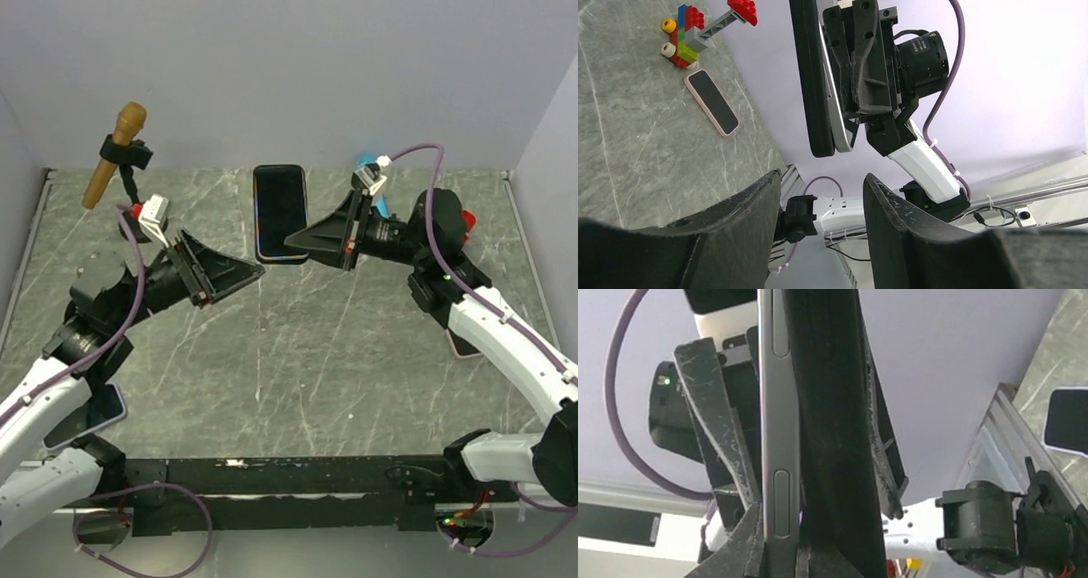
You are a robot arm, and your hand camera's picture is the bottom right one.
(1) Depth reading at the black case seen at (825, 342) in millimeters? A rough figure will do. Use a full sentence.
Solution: From the viewpoint of this photo, the black case seen at (825, 342) is 104 millimeters away.
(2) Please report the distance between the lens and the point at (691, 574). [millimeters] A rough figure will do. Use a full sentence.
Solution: From the lens, the point at (691, 574) is about 89 millimeters away.
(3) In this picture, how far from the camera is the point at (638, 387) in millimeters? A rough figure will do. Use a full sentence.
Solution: The estimated depth of the point at (638, 387) from the camera is 776 millimeters.
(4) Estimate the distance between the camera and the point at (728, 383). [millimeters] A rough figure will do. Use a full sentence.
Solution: The point at (728, 383) appears at a camera distance of 254 millimeters.
